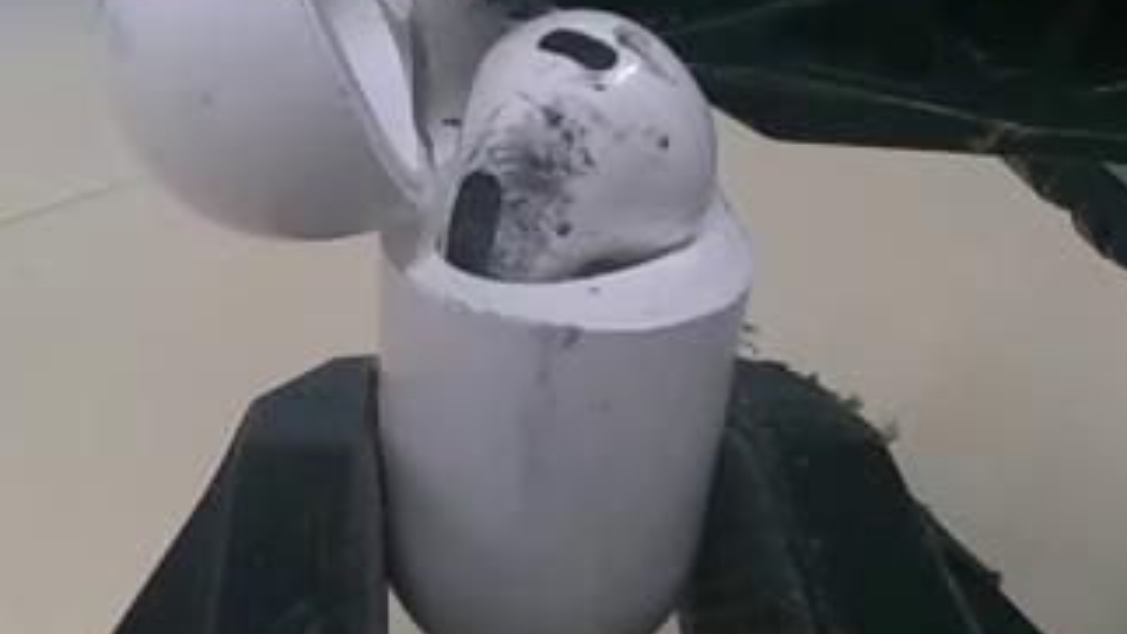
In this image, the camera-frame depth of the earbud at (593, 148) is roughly 6.8 cm.
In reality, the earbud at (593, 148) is 1.3 cm wide.
